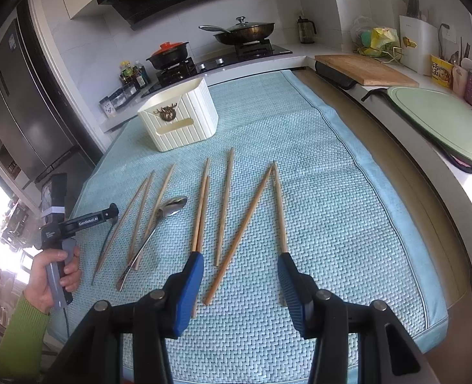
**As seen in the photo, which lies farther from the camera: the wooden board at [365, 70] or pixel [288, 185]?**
The wooden board at [365, 70].

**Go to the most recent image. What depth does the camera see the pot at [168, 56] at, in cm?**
82.2cm.

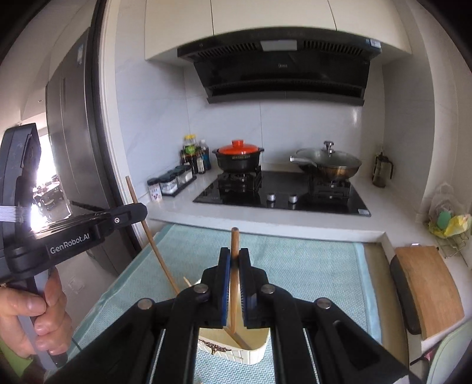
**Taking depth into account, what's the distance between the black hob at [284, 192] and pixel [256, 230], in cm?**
26.3cm.

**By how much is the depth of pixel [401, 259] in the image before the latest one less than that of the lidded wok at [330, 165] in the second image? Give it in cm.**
44.5cm.

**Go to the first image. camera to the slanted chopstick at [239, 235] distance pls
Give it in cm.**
26.1cm.

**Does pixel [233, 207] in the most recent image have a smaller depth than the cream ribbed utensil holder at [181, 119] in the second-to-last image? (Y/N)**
N.

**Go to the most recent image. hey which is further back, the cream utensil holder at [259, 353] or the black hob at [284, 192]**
The black hob.

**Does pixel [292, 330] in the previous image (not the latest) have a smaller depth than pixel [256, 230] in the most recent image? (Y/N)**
Y.

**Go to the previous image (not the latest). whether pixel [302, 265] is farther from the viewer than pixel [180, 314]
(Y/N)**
Y.

